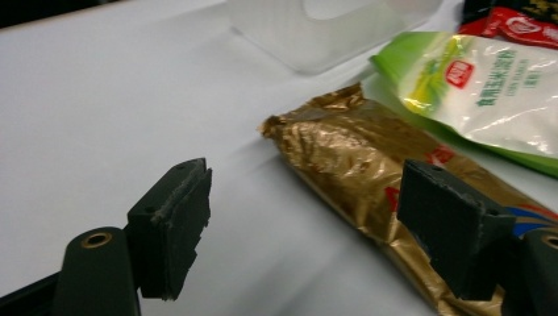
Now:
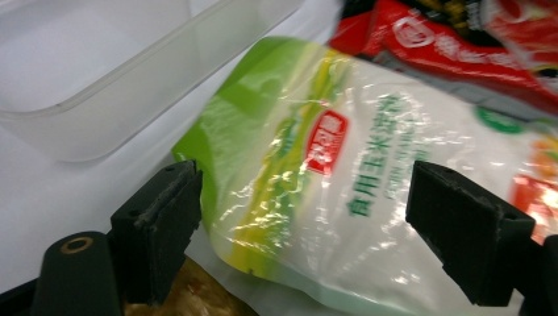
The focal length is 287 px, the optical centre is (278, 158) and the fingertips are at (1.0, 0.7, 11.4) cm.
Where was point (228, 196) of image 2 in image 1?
[400, 84]
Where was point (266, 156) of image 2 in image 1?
[420, 72]
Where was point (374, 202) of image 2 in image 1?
[497, 99]
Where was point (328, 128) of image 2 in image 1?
[459, 67]
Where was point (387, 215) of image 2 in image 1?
[508, 102]
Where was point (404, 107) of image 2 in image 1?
[518, 56]
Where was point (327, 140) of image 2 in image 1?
[459, 73]
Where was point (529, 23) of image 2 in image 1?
out of view
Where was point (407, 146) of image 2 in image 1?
[522, 74]
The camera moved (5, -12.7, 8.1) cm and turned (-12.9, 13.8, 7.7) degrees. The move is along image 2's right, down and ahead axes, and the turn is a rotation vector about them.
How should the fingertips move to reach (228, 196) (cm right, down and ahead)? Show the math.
In image 1: (400, 84)
Lens distortion: small
Corrected for the turn = (400, 84) rotated by (12.9, -13.8, -7.7) degrees = (316, 5)
Disparity in y = 5 - 196 = -191 px
Pixels from centre = 5 - 158 = -153 px
Depth = (focal length · move down - pixels from centre · move ahead) / disparity = (287 · (-12.7) - (-153) · 8.1) / (-191) = (-3644.9 - (-1239.3)) / (-191) = -2405.6 / (-191) = 12.6 cm
Right of the camera = (x - centre x) · depth / focal length = (228 - 278) · 12.6 / 287 = -2.2 cm
Down from the camera = (y - centre y) · depth / focal length = (196 - 158) · 12.6 / 287 = 1.7 cm
Offset = (right, down, depth) - fingertips = (-2.2, 1.7, 12.6) - (1.0, 0.7, 11.4) = (-3.2, 1.0, 1.2) cm
Between the fingers? maybe
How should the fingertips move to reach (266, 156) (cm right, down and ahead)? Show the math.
In image 1: (420, 72)
Lens distortion: small
Corrected for the turn = (420, 72) rotated by (12.9, -13.8, -7.7) degrees = (335, -9)
Disparity in y = -9 - 156 = -165 px
Pixels from centre = -9 - 158 = -167 px
Depth = (focal length · move down - pixels from centre · move ahead) / disparity = (287 · (-12.7) - (-167) · 8.1) / (-165) = (-3644.9 - (-1352.7)) / (-165) = -2292.2 / (-165) = 13.9 cm
Right of the camera = (x - centre x) · depth / focal length = (266 - 278) · 13.9 / 287 = -0.6 cm
Down from the camera = (y - centre y) · depth / focal length = (156 - 158) · 13.9 / 287 = -0.1 cm
Offset = (right, down, depth) - fingertips = (-0.6, -0.1, 13.9) - (1.0, 0.7, 11.4) = (-1.6, -0.8, 2.5) cm
Between the fingers? no
